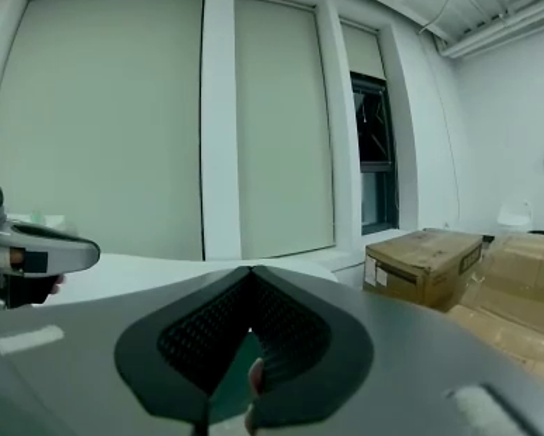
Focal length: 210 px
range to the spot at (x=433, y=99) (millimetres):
1707
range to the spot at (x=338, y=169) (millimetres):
1507
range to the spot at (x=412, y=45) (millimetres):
1542
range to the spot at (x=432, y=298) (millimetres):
942
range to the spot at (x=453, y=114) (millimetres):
1863
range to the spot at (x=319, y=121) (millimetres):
1464
